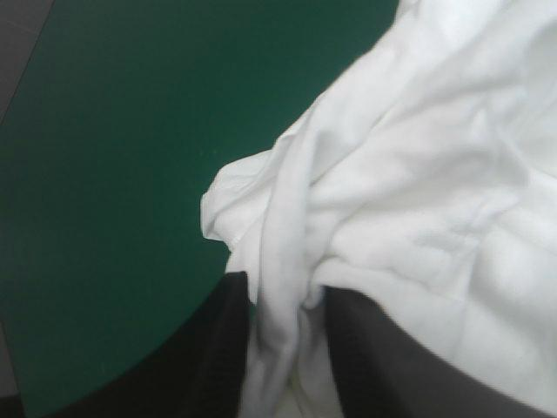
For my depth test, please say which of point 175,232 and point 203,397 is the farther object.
point 175,232
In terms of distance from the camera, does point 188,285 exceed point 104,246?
no
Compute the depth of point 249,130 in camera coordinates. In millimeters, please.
262 millimeters
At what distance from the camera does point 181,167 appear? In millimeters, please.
297 millimeters
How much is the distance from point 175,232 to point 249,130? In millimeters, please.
88 millimeters
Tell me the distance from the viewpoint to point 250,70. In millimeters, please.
271 millimeters
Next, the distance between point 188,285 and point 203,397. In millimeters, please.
216 millimeters
